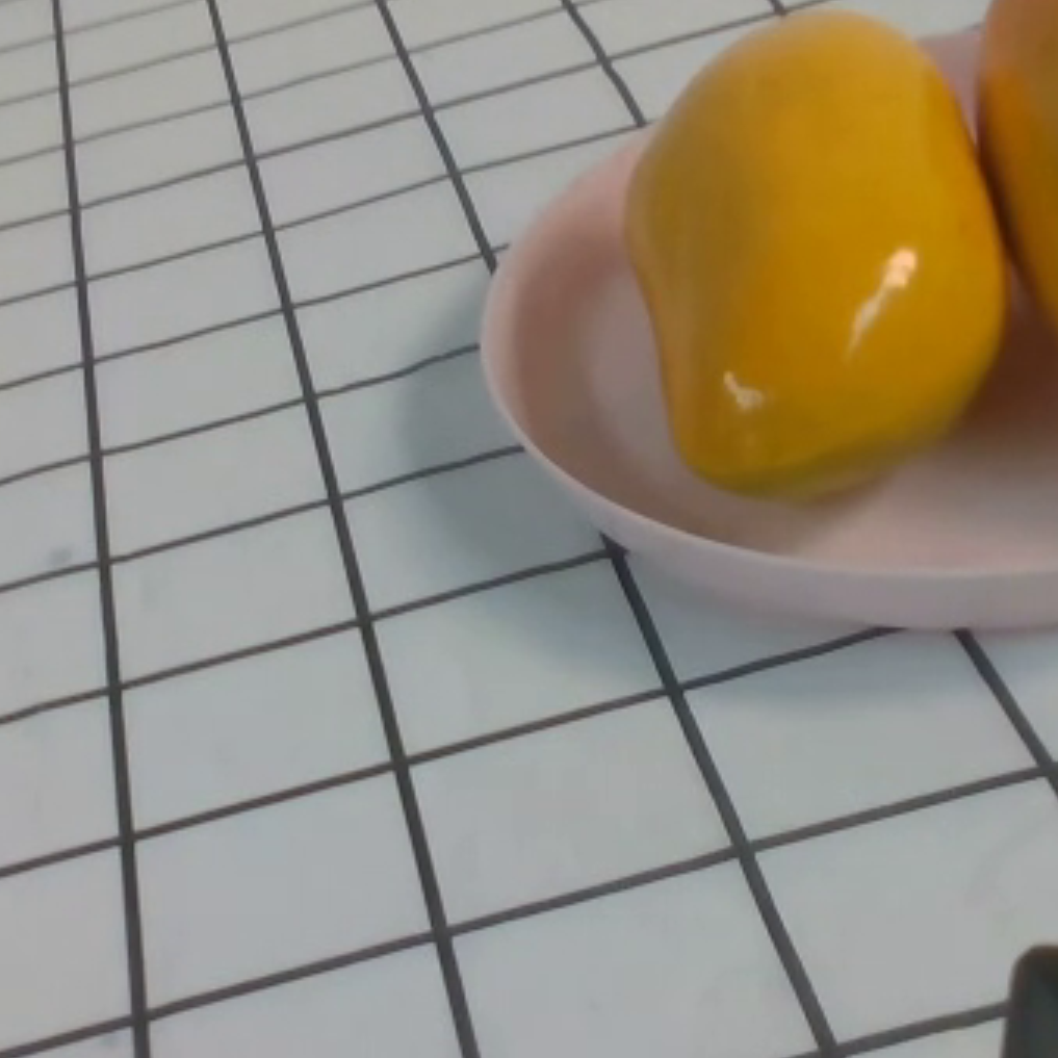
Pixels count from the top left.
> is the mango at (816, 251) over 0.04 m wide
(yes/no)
Yes.
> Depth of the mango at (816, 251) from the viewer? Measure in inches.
Roughly 12.3 in.
